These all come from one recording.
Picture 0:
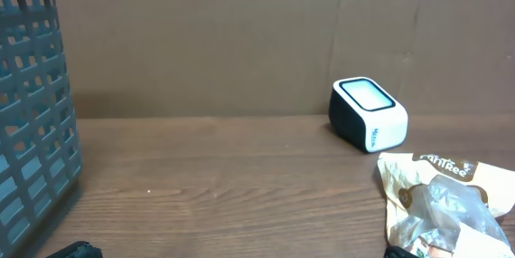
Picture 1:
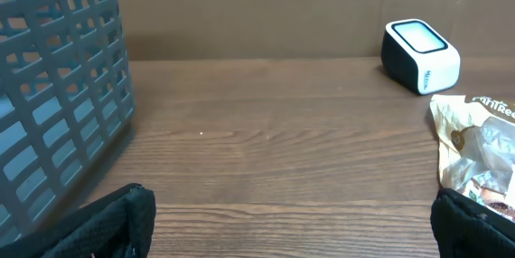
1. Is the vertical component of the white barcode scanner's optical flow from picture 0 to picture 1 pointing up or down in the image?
Up
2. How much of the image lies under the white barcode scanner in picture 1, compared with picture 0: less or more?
More
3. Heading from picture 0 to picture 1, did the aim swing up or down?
Down
